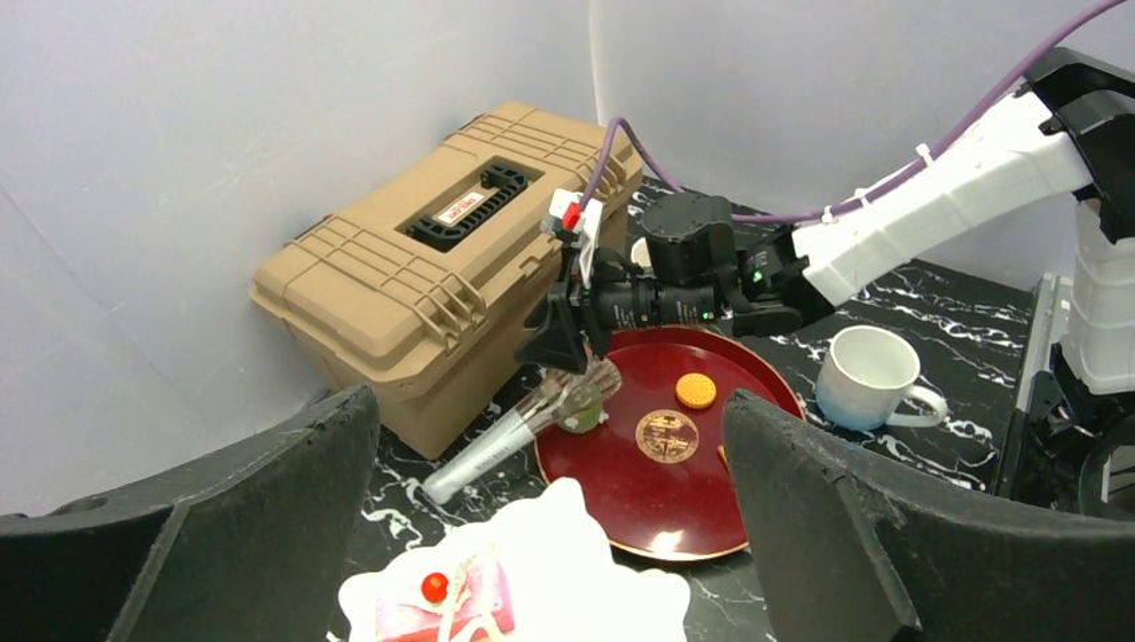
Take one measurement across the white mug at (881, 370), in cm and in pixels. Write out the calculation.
True size ~ 10.5 cm
Opposite edges: (881, 329), (881, 425)
Size in the image = 425 - 329 = 96 px
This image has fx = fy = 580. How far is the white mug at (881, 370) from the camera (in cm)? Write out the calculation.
Depth = focal length * true size / size in the image = 580 * 10.5 / 96 = 63.4 cm
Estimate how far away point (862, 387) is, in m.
0.592
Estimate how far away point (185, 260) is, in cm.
57.5
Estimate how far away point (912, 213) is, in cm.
40.5
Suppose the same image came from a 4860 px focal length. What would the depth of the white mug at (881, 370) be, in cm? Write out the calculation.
Depth = focal length * true size / size in the image = 4860 * 10.5 / 96 = 531.6 cm
